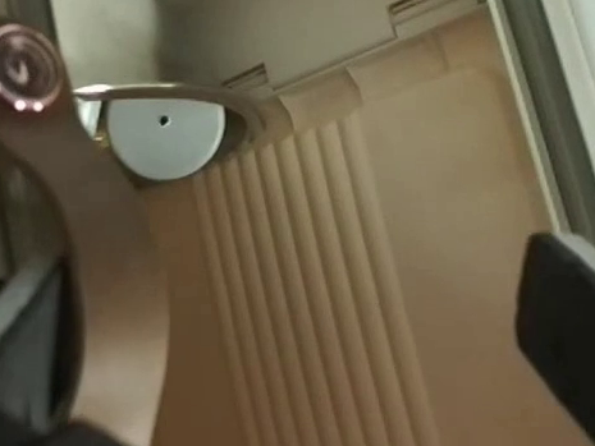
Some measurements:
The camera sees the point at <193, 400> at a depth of 447 mm.
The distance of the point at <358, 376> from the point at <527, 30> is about 161 mm.
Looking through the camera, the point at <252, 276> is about 432 mm away.
